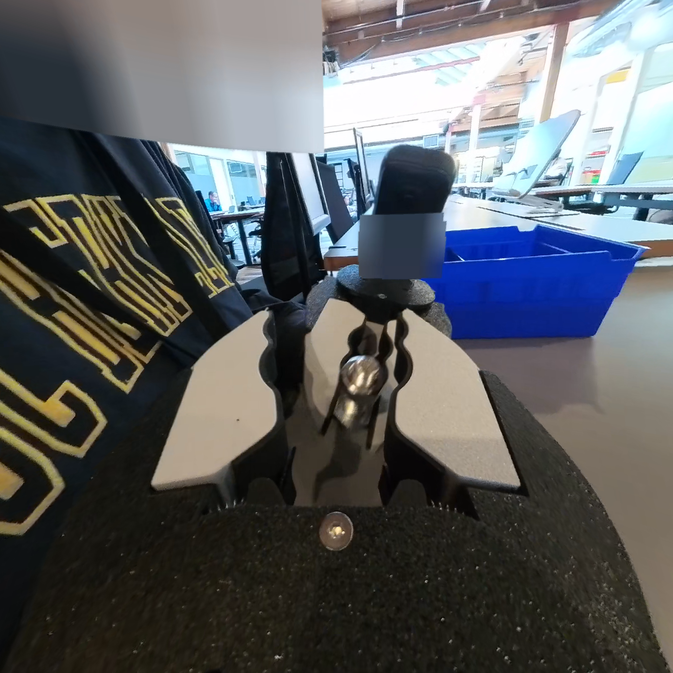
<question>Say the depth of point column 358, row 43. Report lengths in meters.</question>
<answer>4.415 meters from the camera.</answer>
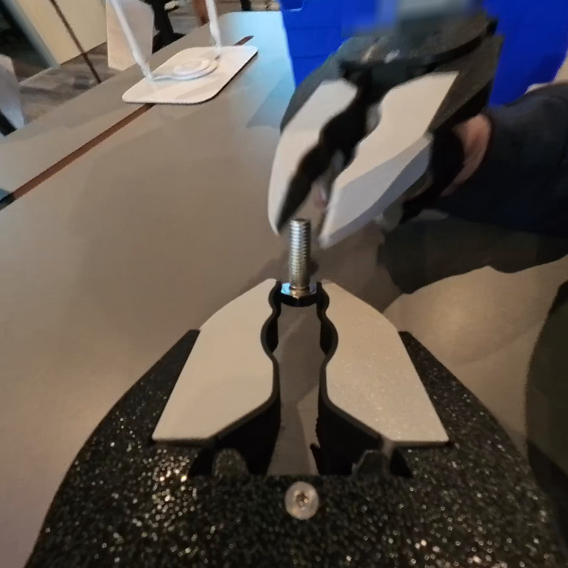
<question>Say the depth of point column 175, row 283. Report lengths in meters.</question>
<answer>0.239 meters from the camera.</answer>
